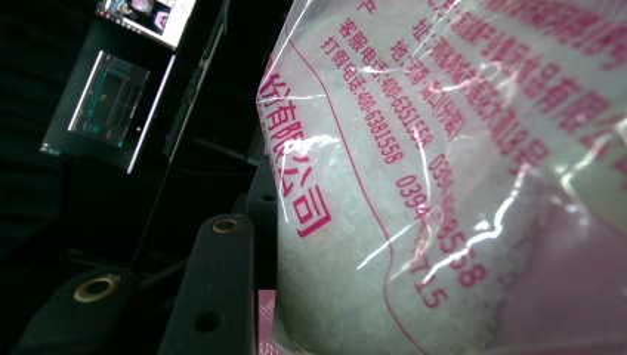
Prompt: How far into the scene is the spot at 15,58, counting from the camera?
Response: 152.4 centimetres

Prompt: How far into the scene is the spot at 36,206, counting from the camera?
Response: 162.6 centimetres

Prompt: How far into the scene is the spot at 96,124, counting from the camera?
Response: 142.2 centimetres

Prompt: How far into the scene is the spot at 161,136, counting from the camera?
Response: 154.1 centimetres

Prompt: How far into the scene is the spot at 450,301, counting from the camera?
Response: 5.5 centimetres

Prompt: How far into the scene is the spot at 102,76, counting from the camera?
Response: 140.8 centimetres

